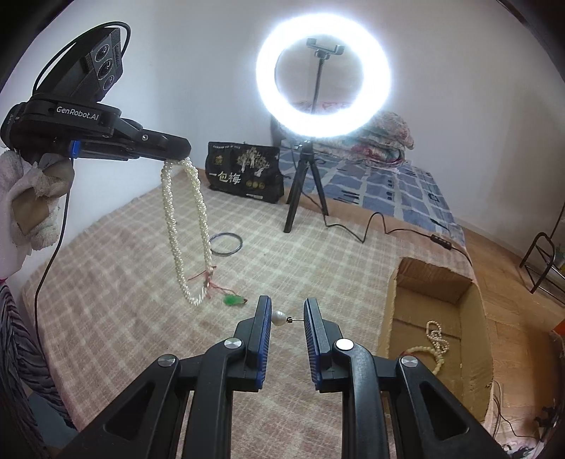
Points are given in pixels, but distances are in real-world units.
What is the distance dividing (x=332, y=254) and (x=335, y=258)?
0.011m

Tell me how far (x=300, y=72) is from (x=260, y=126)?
62.1cm

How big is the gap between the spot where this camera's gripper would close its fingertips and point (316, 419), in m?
0.171

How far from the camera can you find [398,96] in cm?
108.4

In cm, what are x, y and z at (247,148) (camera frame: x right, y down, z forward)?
(-9.7, -25.6, 52.8)

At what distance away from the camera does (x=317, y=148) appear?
3.662ft

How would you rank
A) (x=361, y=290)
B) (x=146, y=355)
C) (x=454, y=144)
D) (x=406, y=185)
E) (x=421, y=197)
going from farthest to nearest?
(x=454, y=144)
(x=406, y=185)
(x=421, y=197)
(x=361, y=290)
(x=146, y=355)

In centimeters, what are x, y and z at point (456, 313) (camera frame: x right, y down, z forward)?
(31.2, 12.3, 28.7)

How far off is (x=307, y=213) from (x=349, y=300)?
0.271 metres

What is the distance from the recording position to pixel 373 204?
0.659 metres

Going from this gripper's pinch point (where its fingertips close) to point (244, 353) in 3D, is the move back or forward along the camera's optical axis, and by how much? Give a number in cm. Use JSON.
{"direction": "back", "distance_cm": 5.4}

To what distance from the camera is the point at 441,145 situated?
111.4 centimetres

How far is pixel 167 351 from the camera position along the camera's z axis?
0.233m

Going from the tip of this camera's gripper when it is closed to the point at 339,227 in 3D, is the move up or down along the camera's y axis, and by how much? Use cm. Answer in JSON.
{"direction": "up", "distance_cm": 7.7}

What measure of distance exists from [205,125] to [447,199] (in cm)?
166.0

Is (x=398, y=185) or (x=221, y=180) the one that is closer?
(x=221, y=180)

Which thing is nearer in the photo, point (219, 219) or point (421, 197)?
point (219, 219)

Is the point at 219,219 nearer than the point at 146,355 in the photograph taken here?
No

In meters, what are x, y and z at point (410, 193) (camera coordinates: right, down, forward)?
(0.549, -0.227, 0.813)

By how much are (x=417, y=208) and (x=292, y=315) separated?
66.7cm

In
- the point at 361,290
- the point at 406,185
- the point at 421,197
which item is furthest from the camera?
the point at 406,185

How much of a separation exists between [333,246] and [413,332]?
0.233m

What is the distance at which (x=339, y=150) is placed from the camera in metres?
1.078

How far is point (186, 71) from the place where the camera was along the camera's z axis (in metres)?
0.505

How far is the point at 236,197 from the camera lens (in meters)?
0.585

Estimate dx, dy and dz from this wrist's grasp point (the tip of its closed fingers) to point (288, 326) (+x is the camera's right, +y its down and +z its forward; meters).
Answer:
(0.004, 0.075, 0.155)

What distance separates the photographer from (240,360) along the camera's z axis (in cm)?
7.2
